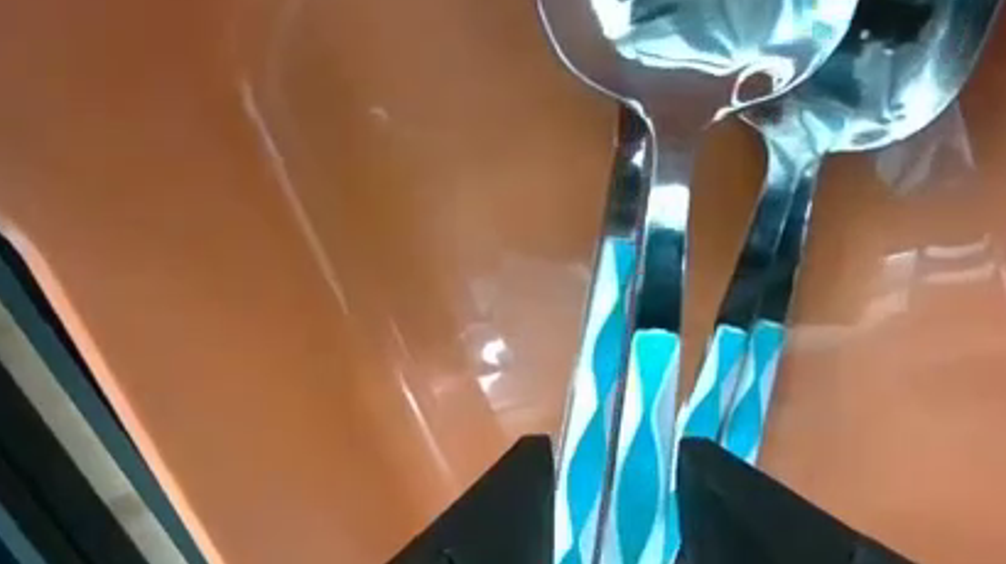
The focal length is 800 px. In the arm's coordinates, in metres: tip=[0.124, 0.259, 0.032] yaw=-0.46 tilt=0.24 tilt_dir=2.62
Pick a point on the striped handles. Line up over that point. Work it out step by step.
Striped handles: pixel (639, 459)
Where the gripper would land: (618, 466)
Gap right in the image ≈ 0.003 m
Gap up in the image ≈ 0.000 m
Image right, in the arm's axes = (cos(yaw), sin(yaw)) = (cos(-0.46), sin(-0.46)) = (0.896, -0.444)
Image up, in the arm's axes = (-sin(yaw), cos(yaw)) = (0.444, 0.896)
Move = gap right × image right + gap up × image up = 0.003 × (0.896, -0.444) + 0.000 × (0.444, 0.896) = (0.003, -0.001) m
New position = tip + move = (0.124, 0.259) + (0.003, -0.001) = (0.127, 0.258) m
Length of the move = √(0.003² + (-0.001)²) = 0.003 m
Lined up already (within 0.02 m)? 0.003 < 0.02, so yes
